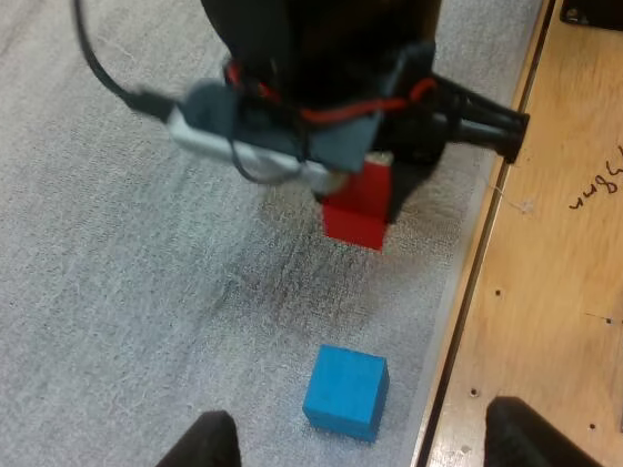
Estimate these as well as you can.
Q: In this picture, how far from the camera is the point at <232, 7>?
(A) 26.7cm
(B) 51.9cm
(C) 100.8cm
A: (A) 26.7cm
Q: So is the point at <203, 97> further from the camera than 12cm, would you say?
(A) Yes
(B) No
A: (A) Yes
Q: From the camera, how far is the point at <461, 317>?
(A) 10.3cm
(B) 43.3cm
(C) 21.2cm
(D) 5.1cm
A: (B) 43.3cm
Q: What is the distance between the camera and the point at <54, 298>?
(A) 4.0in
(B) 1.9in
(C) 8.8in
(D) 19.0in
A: (D) 19.0in
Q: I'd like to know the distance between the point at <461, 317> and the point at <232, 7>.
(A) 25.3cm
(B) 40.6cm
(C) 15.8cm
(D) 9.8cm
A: (A) 25.3cm
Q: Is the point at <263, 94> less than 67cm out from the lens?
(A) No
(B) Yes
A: (B) Yes
